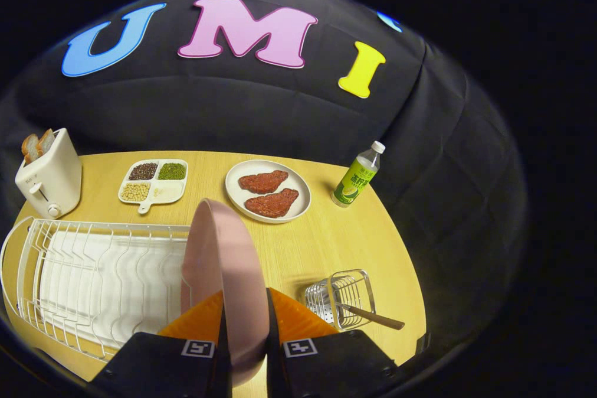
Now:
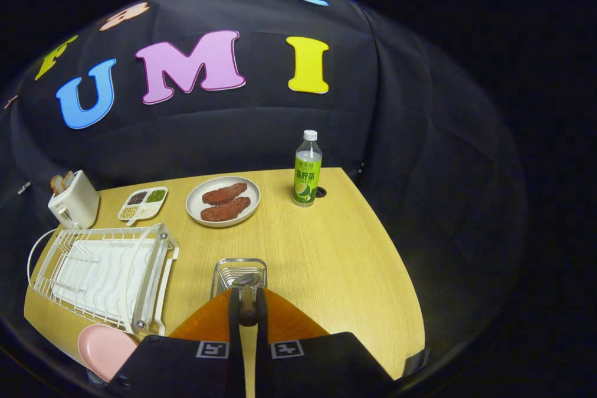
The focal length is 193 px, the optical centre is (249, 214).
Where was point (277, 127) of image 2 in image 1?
[312, 118]
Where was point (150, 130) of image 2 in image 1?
[173, 87]
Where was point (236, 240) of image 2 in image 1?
[294, 241]
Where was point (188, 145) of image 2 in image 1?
[215, 114]
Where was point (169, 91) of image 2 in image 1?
[217, 48]
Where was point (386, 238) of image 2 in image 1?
[401, 244]
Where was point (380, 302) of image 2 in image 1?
[401, 295]
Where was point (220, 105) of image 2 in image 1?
[267, 80]
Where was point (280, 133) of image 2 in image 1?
[312, 123]
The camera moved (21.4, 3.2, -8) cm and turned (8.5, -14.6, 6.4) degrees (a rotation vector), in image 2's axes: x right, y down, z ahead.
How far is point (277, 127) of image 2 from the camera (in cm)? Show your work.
In image 1: (312, 118)
Lens distortion: too large to triangulate
Estimated depth ≈ 61.5 cm
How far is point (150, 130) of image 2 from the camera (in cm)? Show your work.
In image 1: (173, 87)
Lens distortion: too large to triangulate
Estimated depth ≈ 55.1 cm
